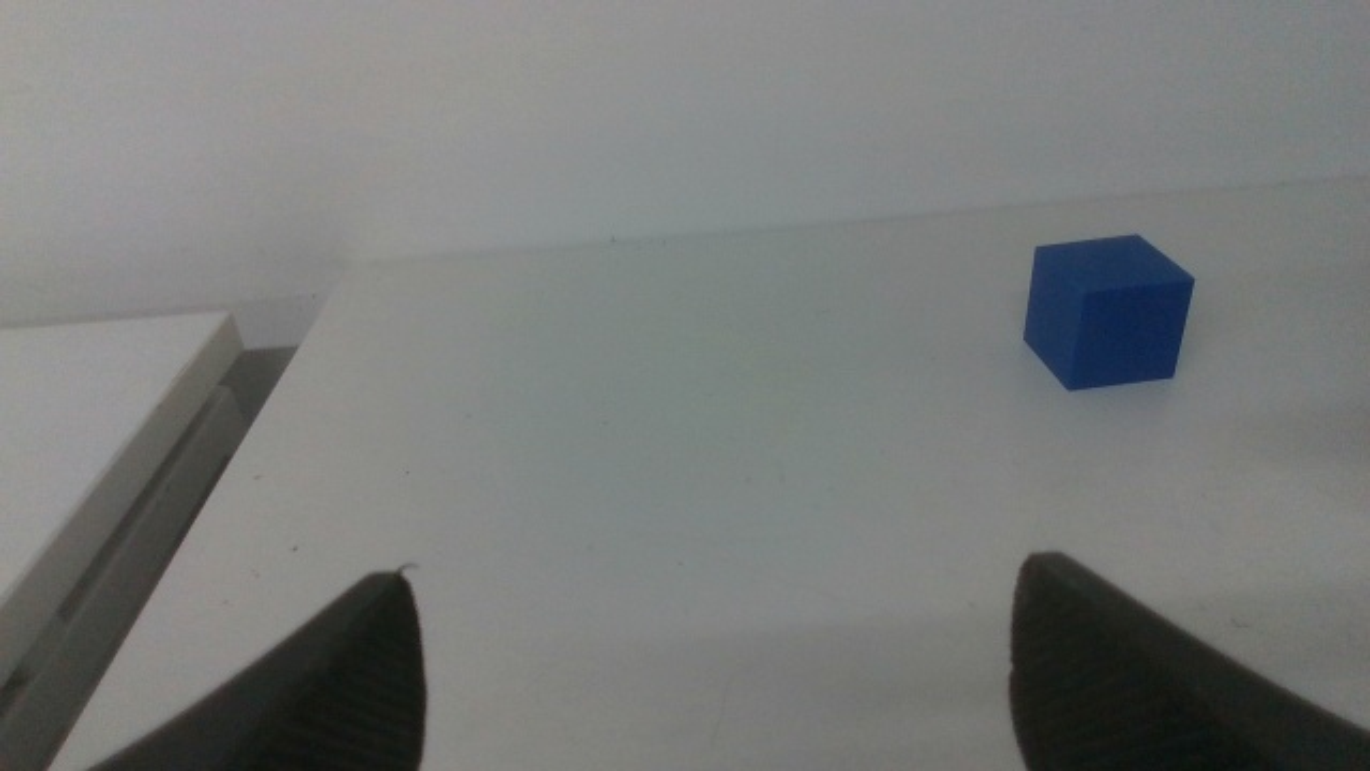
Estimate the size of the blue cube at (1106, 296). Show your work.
Physical size ≈ 6.4 cm
Edge pixels: (1100, 241), (1117, 381)
Size in pixels = √((1117 - 1100)² + (381 - 241)²) = 141 px
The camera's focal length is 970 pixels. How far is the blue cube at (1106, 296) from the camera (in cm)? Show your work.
Depth = focal length · physical size / size in pixels = 970 · 6.4 / 141 = 44.0 cm
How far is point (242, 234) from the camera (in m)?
0.60
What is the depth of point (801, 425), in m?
0.43
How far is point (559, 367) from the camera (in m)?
0.49
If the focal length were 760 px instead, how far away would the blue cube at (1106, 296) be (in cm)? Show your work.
Depth = focal length · physical size / size in pixels = 760 · 6.4 / 141 = 34.5 cm
